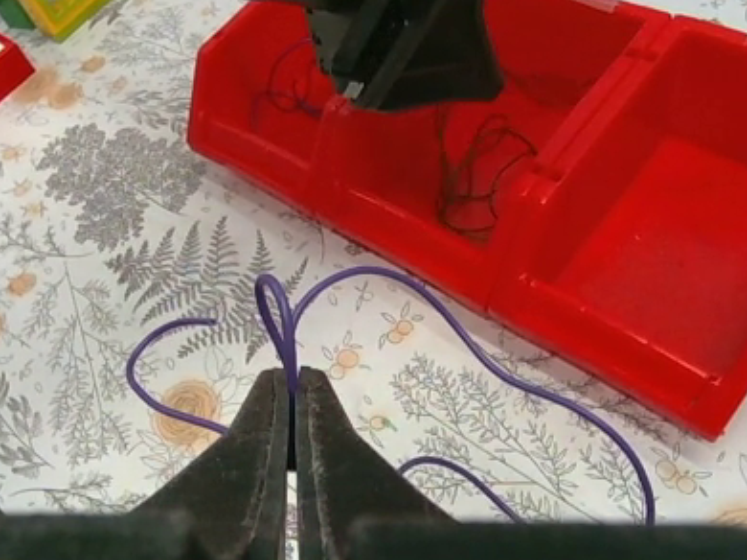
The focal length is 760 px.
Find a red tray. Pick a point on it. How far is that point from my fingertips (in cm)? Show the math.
Where the fingertips would meet: pixel (294, 387), depth ~ 14.9 cm
Red tray: pixel (648, 206), depth ~ 42.3 cm
Ahead = object depth - fingertip depth = 42.3 - 14.9 = 27.4 cm
Right of the fingertips ~ 19.7 cm
Down from the fingertips ~ -6.7 cm
Total distance = sqrt(ahead**2 + right**2 + down**2) = sqrt(27.4**2 + 19.7**2 + (-6.7)**2) = 34.4 cm
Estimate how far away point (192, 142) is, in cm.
50.8
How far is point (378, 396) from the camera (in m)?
0.409
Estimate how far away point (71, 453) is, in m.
0.442
